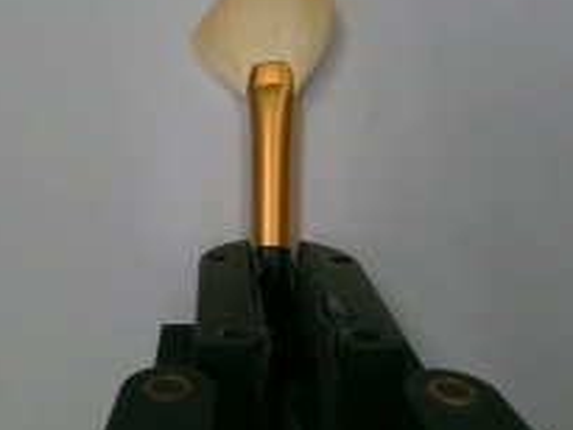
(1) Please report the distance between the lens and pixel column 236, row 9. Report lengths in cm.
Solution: The depth is 9.8 centimeters.
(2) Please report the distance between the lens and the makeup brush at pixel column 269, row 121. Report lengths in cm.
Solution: The depth is 9.5 centimeters.
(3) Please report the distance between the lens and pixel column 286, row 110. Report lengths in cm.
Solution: The depth is 9.6 centimeters.
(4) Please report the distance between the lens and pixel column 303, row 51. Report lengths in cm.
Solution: The depth is 9.7 centimeters.
